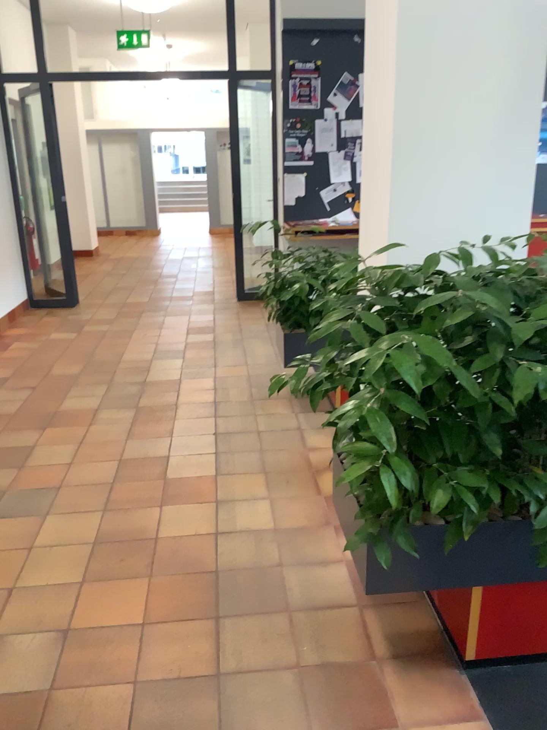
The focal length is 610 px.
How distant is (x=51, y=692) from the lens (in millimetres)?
1812

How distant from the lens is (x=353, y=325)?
1670mm

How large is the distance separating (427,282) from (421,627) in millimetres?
1144

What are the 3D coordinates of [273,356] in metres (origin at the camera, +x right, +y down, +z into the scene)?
(0.01, 0.00, 4.35)

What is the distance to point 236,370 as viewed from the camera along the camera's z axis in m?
4.47

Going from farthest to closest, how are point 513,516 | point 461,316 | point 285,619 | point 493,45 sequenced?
point 493,45 → point 285,619 → point 513,516 → point 461,316

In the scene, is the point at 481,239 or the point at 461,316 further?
the point at 481,239

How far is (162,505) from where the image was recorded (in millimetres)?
2791

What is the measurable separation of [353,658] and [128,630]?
0.75 m

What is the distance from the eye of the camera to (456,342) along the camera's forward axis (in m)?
1.60

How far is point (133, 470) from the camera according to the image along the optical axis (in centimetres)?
310

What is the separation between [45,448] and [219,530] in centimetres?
133

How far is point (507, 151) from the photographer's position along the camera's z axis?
7.86 feet

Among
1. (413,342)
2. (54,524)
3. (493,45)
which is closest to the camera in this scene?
(413,342)

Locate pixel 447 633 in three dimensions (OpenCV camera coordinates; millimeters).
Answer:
(548, 864, 1907)

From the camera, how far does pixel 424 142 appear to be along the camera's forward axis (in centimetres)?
235

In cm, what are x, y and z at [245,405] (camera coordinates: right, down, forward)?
(-17, 31, 388)

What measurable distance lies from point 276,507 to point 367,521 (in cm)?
116

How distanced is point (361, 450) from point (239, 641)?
93cm

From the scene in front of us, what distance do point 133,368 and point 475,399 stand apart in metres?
3.49

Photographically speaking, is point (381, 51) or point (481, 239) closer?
point (481, 239)

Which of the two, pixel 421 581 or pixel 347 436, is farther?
pixel 421 581

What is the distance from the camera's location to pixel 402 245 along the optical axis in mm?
2307
